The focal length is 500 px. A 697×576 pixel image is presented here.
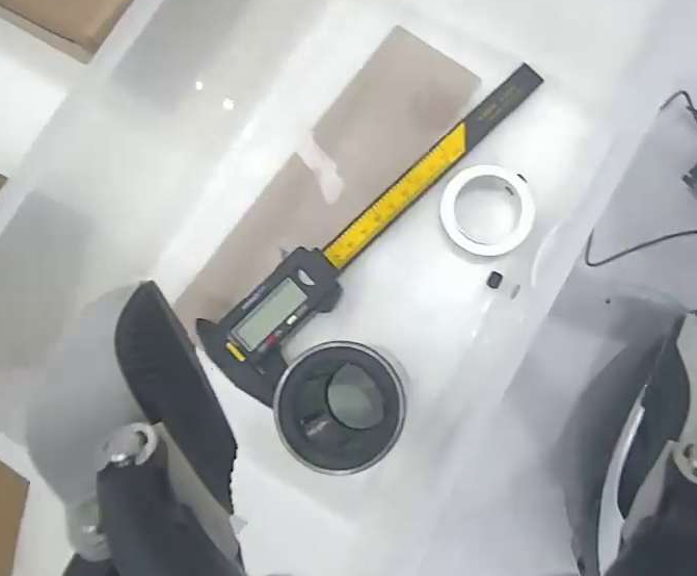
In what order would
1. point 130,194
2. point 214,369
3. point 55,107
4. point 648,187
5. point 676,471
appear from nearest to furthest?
point 676,471 < point 130,194 < point 214,369 < point 55,107 < point 648,187

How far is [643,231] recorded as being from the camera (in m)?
0.924

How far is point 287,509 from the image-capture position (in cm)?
26.2

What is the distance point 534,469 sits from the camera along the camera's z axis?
87.8 centimetres

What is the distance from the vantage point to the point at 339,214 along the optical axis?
0.280 m

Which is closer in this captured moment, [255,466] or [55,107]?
[255,466]

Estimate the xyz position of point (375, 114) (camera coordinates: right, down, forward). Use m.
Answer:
(0.015, -0.099, 0.286)

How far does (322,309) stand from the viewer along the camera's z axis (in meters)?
0.258

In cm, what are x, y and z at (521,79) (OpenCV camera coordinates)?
(9.7, -11.8, 26.9)

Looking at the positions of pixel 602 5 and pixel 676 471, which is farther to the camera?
pixel 602 5

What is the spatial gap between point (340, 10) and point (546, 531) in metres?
0.910

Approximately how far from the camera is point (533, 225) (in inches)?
10.24

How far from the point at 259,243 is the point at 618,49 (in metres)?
0.228

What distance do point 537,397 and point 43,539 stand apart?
808 mm

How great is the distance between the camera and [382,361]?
19.1 centimetres

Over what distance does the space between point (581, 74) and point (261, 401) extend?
0.827ft

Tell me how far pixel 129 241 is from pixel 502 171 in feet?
0.649

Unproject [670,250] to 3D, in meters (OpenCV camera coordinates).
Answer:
(0.635, -0.076, 0.906)

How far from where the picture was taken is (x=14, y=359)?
23.5 cm

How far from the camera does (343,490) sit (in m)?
0.258

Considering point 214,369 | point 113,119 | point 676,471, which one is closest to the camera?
point 676,471

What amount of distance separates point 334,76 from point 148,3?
116mm

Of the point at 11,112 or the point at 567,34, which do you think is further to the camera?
the point at 11,112
